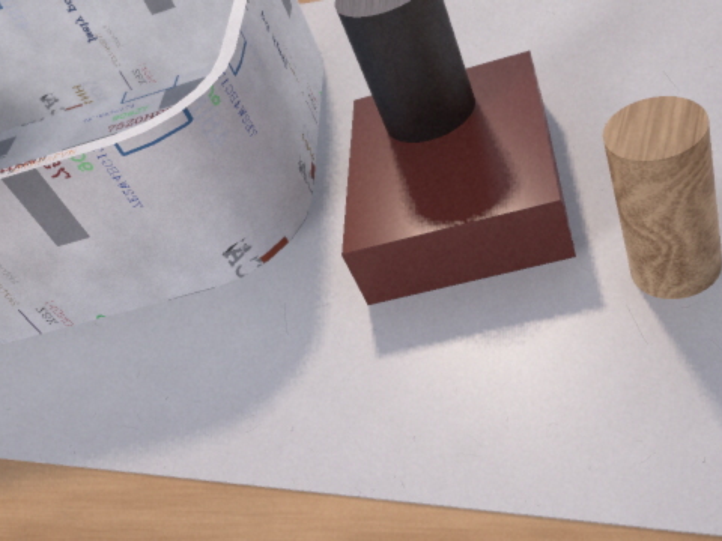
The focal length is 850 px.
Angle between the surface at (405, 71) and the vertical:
0°
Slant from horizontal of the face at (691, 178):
90°
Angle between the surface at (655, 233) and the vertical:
0°
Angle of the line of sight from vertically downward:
50°
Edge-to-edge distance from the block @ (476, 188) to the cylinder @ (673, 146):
2.3 cm
